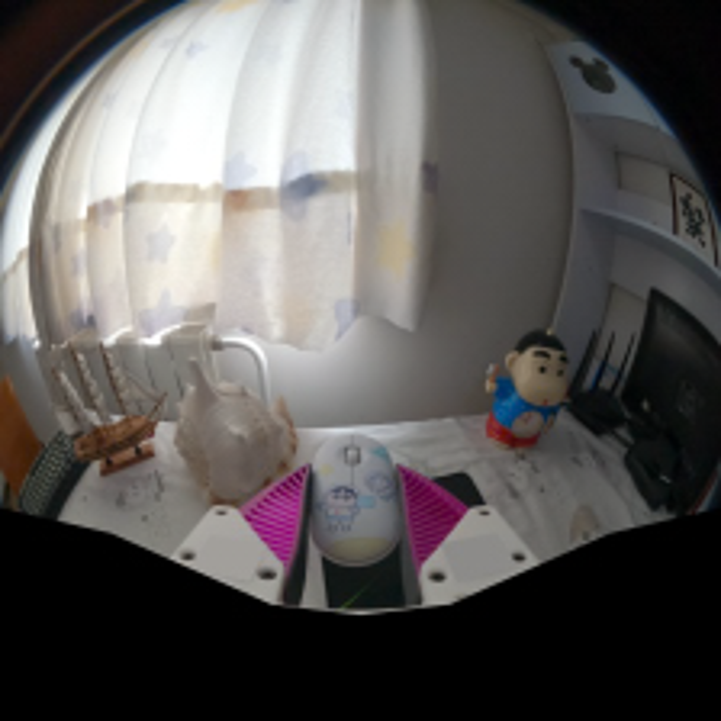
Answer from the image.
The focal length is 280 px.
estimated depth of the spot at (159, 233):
43.5 centimeters
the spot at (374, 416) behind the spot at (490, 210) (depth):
24.5 centimeters
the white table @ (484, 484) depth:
39.8 centimeters
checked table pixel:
Can't see any checked table
